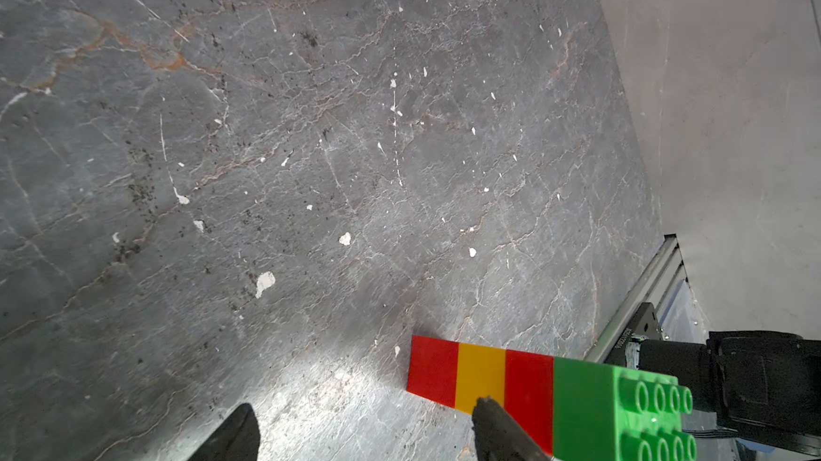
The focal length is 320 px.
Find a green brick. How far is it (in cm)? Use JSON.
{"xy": [621, 438], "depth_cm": 9.8}
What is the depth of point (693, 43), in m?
0.452
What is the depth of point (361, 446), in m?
0.171
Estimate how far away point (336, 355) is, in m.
0.170
